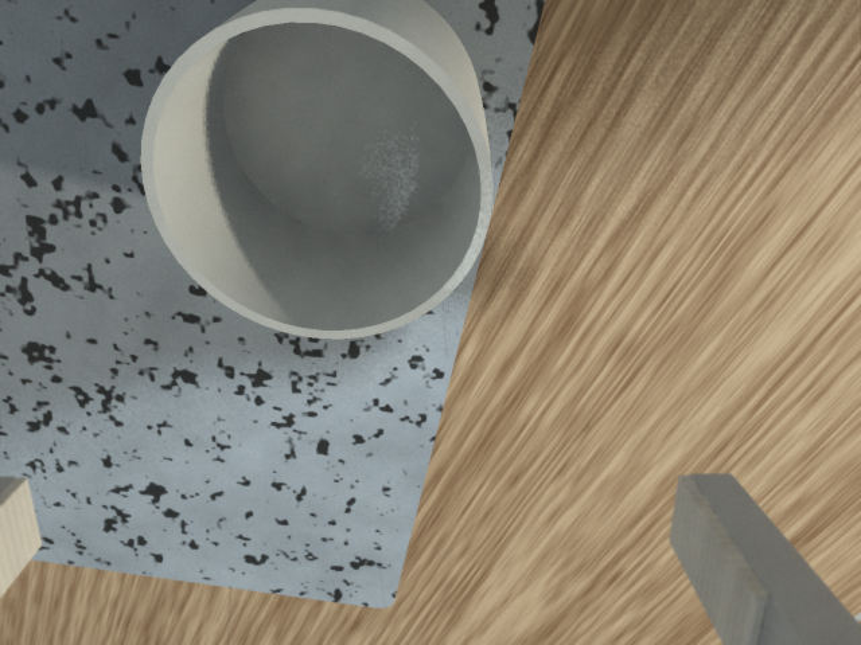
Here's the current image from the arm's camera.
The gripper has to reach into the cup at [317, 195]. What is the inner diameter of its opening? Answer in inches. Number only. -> 3.1
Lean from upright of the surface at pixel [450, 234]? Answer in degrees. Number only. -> 1
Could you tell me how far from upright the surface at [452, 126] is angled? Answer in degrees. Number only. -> 90
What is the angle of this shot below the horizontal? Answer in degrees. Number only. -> 56
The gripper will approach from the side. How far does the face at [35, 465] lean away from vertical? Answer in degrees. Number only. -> 90
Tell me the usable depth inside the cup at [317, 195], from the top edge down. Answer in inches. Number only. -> 2.2
